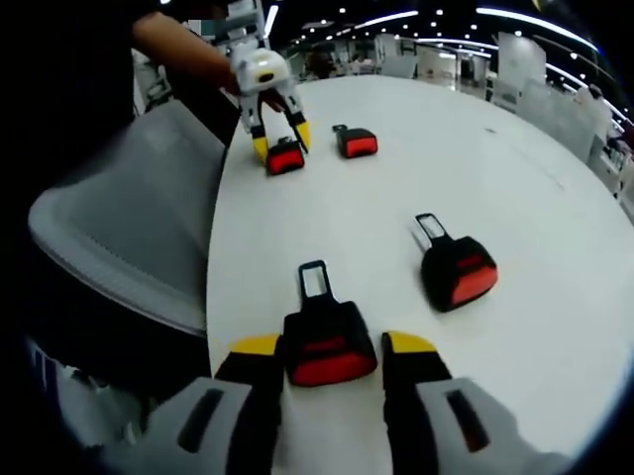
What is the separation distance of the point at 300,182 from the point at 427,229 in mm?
160

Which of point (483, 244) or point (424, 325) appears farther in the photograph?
point (483, 244)

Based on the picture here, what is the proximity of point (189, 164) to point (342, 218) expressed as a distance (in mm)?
272

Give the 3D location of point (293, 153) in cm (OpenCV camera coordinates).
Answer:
(-4.2, -11.8, 26.0)

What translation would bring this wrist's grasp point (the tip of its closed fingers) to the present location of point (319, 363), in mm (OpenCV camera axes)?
(-7, -1, -34)

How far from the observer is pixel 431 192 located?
208 mm

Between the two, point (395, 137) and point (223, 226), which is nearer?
point (223, 226)

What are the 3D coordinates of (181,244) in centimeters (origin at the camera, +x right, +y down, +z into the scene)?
(-16.0, 0.3, 19.4)

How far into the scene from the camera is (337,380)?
0.093m

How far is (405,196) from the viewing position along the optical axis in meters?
0.209

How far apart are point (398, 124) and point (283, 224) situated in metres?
0.340

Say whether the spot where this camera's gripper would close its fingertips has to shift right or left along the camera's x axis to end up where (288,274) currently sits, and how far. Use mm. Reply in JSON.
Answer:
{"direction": "left", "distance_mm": 33}

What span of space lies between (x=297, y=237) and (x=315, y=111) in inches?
19.18

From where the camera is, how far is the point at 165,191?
0.654ft

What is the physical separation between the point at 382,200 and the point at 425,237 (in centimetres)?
6.3

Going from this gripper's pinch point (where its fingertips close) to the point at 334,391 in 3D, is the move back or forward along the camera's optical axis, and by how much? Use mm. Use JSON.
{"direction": "back", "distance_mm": 23}

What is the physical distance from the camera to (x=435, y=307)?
128 mm

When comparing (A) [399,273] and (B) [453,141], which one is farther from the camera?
(B) [453,141]

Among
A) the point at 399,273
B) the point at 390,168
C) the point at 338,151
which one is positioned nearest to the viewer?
the point at 399,273

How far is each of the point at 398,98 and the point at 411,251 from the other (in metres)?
0.670

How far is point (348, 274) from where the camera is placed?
0.518 feet

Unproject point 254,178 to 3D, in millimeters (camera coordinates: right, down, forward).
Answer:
(-104, -93, 284)

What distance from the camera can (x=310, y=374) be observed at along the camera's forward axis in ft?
0.299

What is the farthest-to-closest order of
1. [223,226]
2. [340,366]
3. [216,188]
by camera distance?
[216,188] → [223,226] → [340,366]

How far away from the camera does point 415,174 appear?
23.4 cm

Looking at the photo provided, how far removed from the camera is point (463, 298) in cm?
10.9

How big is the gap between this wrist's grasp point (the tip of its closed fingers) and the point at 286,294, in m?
0.049
